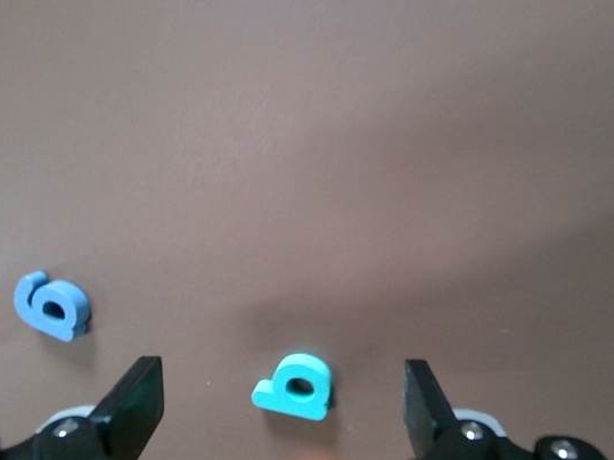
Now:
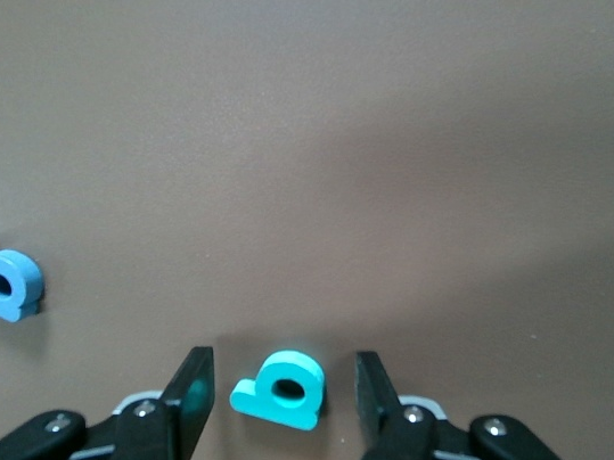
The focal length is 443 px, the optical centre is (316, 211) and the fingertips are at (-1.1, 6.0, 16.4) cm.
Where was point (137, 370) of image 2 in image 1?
[172, 376]
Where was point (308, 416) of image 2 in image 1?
[318, 408]
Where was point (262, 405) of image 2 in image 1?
[279, 401]
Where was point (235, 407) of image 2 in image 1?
[256, 404]
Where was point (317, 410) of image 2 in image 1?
[325, 403]
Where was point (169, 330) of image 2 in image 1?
[197, 340]
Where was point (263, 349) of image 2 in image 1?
[277, 353]
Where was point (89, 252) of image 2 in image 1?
[126, 278]
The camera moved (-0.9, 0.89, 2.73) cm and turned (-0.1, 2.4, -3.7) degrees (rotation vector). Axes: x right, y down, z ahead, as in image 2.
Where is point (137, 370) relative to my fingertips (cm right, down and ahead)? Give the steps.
Match in image 1: (172, 376)
Lens distortion: small
With the camera's turn undone = (172, 376) rotated by (0.1, -2.4, 3.7) degrees = (141, 367)
Shift in x = 141 − 137 = 4 px, too small to triangulate
Depth ≈ 17.1 cm
Right of the camera = (x − centre x) × depth / focal length = (137 − 316) × 17.1 / 443 = -6.9 cm
Down from the camera = (y − centre y) × depth / focal length = (370 − 211) × 17.1 / 443 = 6.1 cm
Offset = (right, down, depth) − fingertips = (-6.9, 6.1, 17.1) − (-1.1, 6.0, 16.4) = (-5.8, 0.1, 0.7) cm
Between the fingers? no
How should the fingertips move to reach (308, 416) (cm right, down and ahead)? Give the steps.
Match in image 1: (318, 408)
Lens distortion: small
With the camera's turn undone = (318, 408) rotated by (0.1, -2.4, 3.7) degrees = (287, 406)
Shift in x = 287 − 308 = -21 px
Pixels from centre = 287 − 316 = -29 px
Depth = (focal length × move right − pixels from centre × move ahead) / shift = (443 × (-0.9) − (-29) × 2.73) / (-21) = (-398.7 − (-79.17)) / (-21) = -319.53 / (-21) = 15.2 cm
Right of the camera = (x − centre x) × depth / focal length = (308 − 316) × 15.2 / 443 = -0.3 cm
Down from the camera = (y − centre y) × depth / focal length = (416 − 211) × 15.2 / 443 = 7.0 cm
Offset = (right, down, depth) − fingertips = (-0.3, 7.0, 15.2) − (-1.1, 6.0, 16.4) = (0.8, 1.0, -1.2) cm
Between the fingers? yes
